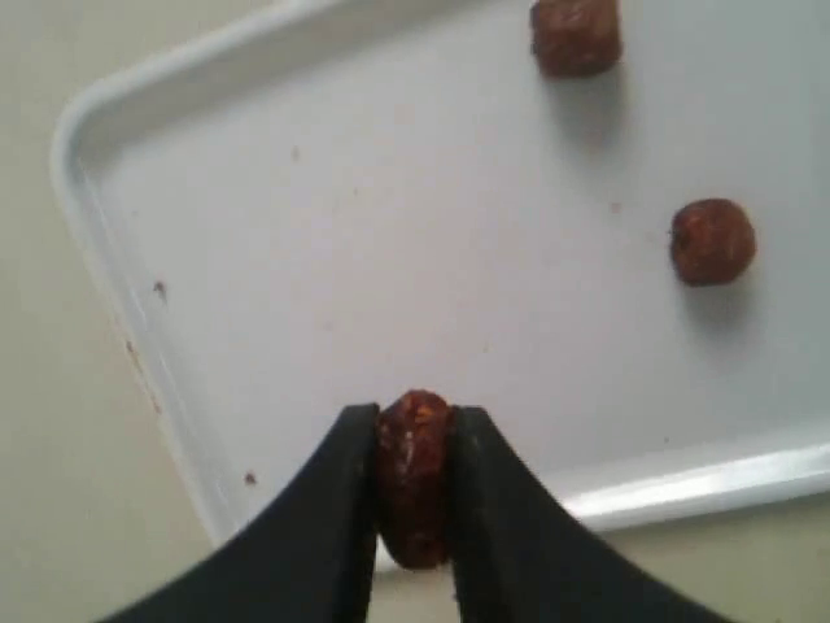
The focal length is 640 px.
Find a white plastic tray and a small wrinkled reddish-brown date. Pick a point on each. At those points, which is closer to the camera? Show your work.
White plastic tray: at (370, 210), depth ≈ 21.9 cm
Small wrinkled reddish-brown date: at (413, 428), depth ≈ 10.7 cm
Depths: 10.7 < 21.9
Closer to the camera: small wrinkled reddish-brown date
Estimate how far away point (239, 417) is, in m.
0.253
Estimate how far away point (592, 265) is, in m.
0.209
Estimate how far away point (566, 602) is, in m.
0.061
